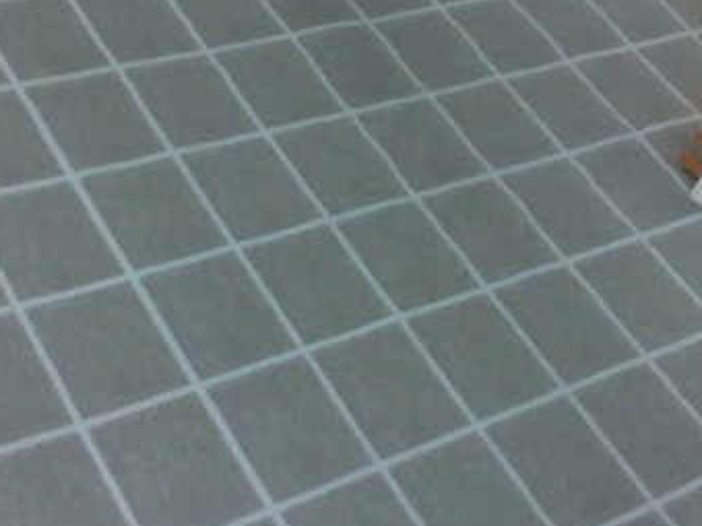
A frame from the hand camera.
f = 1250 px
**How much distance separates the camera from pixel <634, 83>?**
Pixel <634, 83> appears at a camera distance of 56.8cm.

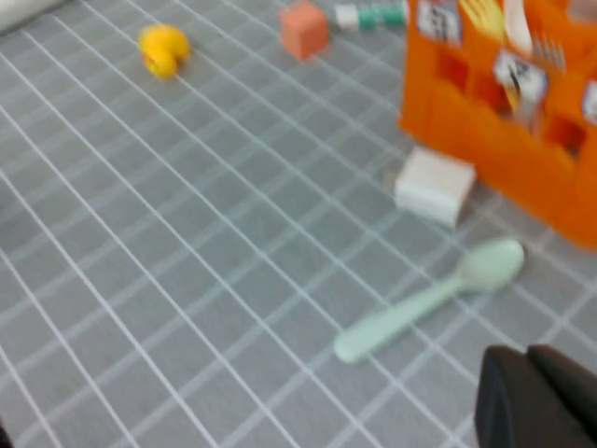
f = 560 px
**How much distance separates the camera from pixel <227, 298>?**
Pixel <227, 298> appears at a camera distance of 44.3cm.

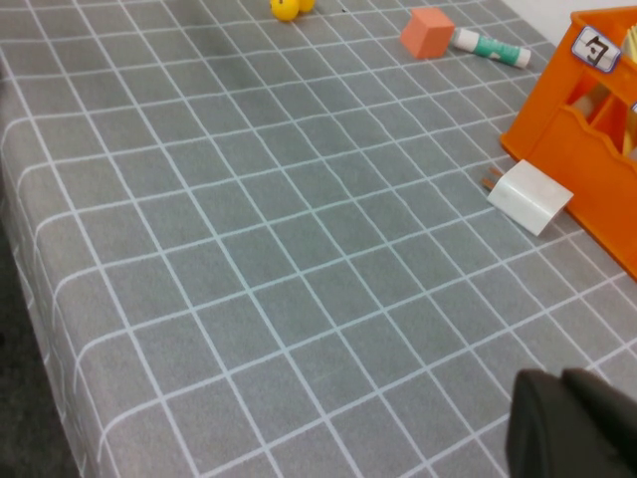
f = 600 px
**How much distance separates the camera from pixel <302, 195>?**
Pixel <302, 195> appears at a camera distance of 46.7cm.

